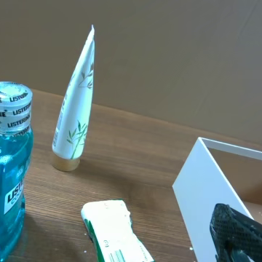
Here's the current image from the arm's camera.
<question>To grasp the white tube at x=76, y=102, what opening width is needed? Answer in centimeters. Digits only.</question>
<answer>3.9</answer>
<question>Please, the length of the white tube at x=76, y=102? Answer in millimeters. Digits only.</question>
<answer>198</answer>
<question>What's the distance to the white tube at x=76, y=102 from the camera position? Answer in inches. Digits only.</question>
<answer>12.4</answer>
